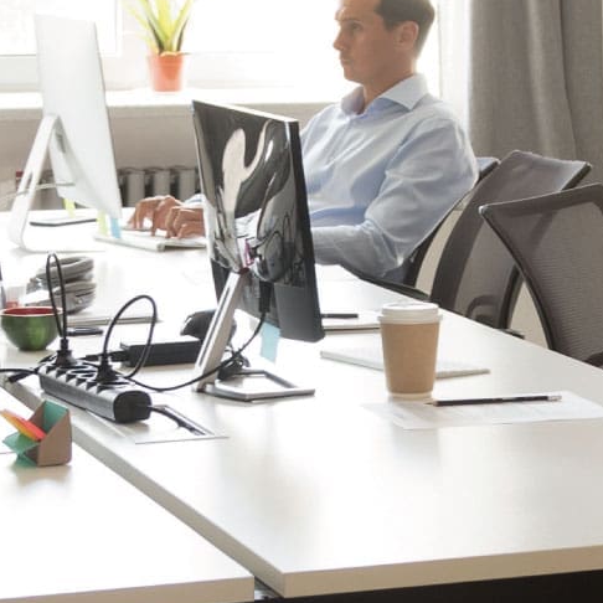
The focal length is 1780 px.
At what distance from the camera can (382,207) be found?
11.7 feet

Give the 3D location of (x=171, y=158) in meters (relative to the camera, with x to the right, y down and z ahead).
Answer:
(-0.36, -0.40, 4.92)

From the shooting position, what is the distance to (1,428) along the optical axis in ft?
6.91

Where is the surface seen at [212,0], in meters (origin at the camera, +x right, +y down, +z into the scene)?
(-0.26, -0.88, 5.16)

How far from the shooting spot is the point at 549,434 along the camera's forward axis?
209 centimetres

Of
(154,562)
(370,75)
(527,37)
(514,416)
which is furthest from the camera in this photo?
(527,37)

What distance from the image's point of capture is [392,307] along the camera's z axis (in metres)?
2.28

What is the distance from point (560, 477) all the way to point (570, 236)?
1043mm

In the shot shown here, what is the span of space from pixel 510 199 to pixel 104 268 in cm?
80

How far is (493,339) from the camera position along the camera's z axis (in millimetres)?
2723

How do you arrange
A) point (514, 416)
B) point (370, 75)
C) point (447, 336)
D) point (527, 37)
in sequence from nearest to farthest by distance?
point (514, 416)
point (447, 336)
point (370, 75)
point (527, 37)

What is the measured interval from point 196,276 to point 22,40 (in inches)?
77.1

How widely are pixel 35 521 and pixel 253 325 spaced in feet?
3.31

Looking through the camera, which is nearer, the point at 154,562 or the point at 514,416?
the point at 154,562

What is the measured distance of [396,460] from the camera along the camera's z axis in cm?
196

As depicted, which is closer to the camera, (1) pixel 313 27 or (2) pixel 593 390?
(2) pixel 593 390

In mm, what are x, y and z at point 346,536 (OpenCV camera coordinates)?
(42, 217, 1653)

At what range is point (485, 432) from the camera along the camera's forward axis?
210cm

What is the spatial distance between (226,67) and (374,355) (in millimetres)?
2780

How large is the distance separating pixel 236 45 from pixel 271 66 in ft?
0.40

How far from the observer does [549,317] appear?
2.83 m

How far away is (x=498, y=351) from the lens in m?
2.62

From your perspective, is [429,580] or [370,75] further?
[370,75]
